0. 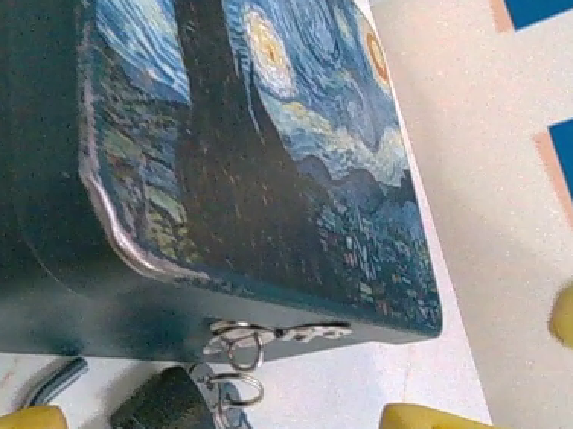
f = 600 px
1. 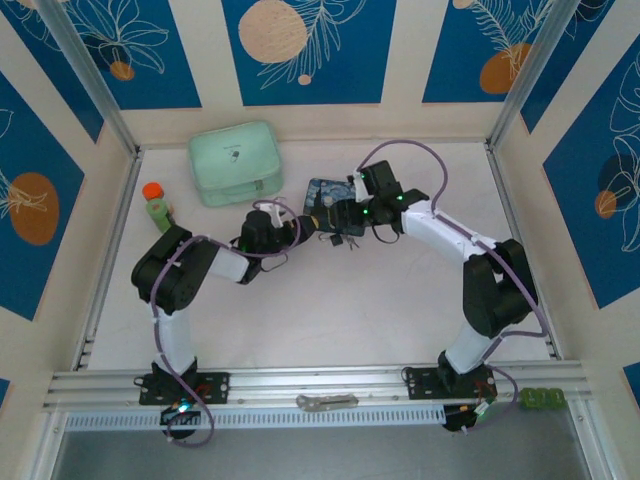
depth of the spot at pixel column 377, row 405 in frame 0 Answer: about 350 mm
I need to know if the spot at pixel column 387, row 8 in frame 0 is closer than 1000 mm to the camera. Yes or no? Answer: yes
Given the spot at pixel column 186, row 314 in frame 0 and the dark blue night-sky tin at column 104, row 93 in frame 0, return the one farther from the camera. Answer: the spot at pixel column 186, row 314 in frame 0
